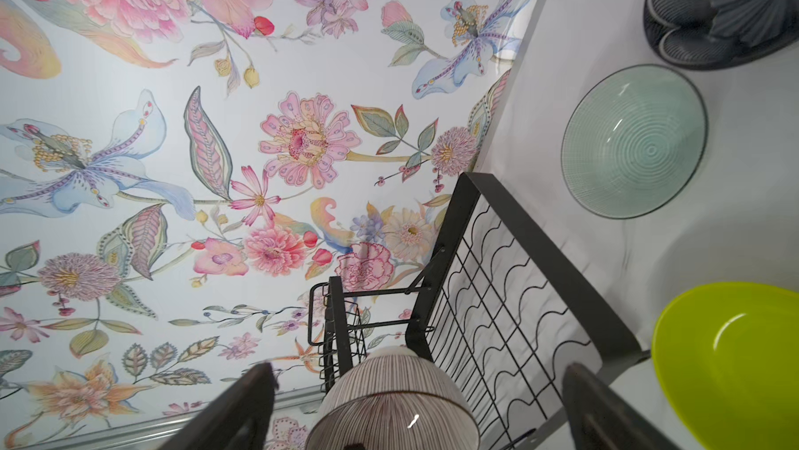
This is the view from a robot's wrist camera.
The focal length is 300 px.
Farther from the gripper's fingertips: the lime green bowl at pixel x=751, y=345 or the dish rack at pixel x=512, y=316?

dish rack

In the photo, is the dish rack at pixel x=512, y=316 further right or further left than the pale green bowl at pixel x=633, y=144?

left

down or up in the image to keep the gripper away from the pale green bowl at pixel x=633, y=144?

down

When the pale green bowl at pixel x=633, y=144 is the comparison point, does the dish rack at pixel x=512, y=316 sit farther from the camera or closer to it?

farther

